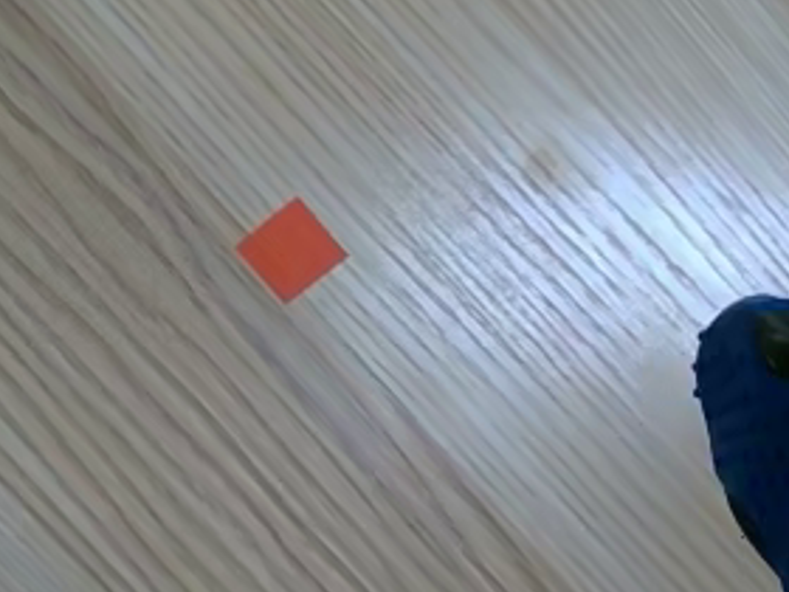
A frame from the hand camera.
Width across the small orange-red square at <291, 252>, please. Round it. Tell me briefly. Looks like 2 cm.
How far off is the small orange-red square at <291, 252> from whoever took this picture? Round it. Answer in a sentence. It's about 27 cm away.
